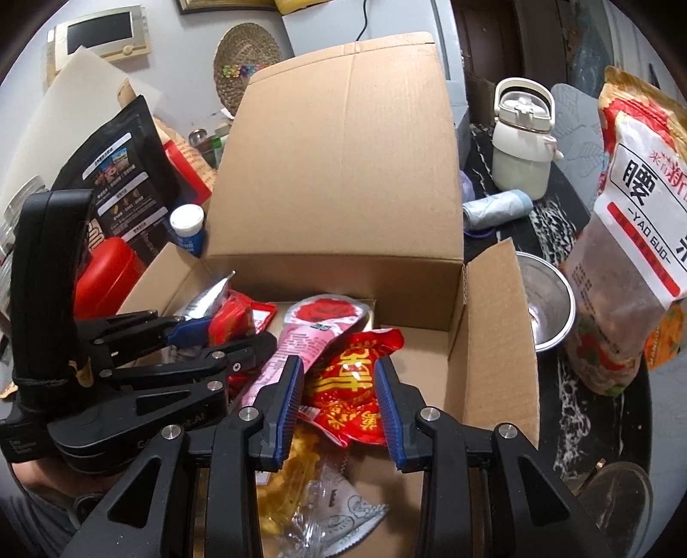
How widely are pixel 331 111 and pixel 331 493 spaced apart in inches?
11.30

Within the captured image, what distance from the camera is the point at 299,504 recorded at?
0.348 ft

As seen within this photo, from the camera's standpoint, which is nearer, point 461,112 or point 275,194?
point 275,194

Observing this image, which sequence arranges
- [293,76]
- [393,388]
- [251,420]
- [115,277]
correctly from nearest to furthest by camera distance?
[251,420] < [393,388] < [115,277] < [293,76]

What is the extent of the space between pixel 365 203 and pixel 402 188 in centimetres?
2.9

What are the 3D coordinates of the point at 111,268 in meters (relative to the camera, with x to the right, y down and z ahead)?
(-0.215, -0.023, 0.182)

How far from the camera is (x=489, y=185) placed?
0.36m

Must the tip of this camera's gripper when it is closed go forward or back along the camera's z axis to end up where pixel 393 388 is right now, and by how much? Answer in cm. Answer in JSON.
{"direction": "back", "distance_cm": 3.4}

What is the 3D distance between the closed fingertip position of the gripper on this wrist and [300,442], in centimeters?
5.4

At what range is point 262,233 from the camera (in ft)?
0.69

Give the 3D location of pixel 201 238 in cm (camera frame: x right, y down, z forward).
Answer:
(-13.2, -5.3, 22.7)

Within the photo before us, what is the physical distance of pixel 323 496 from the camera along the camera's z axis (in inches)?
4.64

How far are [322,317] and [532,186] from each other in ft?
1.16

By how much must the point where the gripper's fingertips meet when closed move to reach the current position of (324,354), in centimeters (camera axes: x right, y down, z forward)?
(-1.0, 0.4, 4.3)

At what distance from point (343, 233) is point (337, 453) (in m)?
0.15

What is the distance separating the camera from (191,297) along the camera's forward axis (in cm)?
22.7

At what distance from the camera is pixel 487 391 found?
91 mm

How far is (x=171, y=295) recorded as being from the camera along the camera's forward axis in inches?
8.15

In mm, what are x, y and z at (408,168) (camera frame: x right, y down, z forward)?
(51, -90, 170)

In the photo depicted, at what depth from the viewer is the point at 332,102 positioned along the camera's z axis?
195 mm

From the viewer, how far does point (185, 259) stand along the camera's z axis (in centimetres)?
22.3

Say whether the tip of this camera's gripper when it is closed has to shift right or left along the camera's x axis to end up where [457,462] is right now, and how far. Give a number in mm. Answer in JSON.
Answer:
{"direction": "right", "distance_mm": 31}

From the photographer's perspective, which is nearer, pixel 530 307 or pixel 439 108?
pixel 439 108

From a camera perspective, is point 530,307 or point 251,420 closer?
point 251,420

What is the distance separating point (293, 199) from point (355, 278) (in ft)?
0.26

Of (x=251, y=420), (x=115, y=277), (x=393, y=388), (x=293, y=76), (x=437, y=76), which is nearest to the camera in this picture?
(x=251, y=420)

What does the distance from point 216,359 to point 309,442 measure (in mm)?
70
